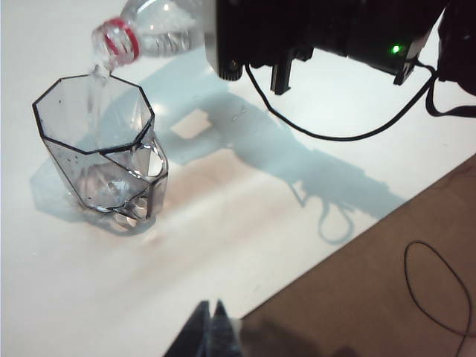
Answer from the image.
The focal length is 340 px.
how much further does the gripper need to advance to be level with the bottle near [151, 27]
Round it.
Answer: The bottle near [151, 27] is 21 cm ahead.
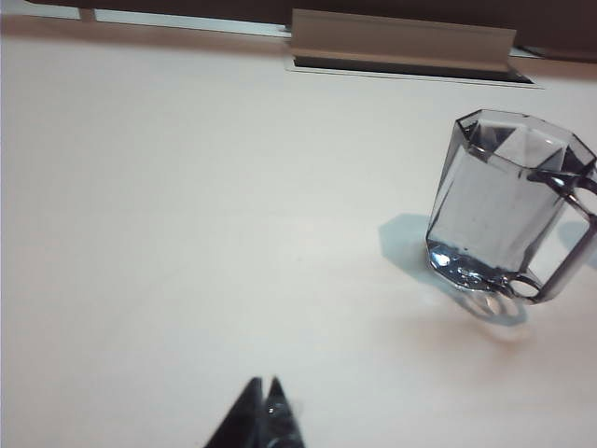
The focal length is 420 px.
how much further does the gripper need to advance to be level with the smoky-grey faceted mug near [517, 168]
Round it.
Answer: The smoky-grey faceted mug near [517, 168] is 15 cm ahead.
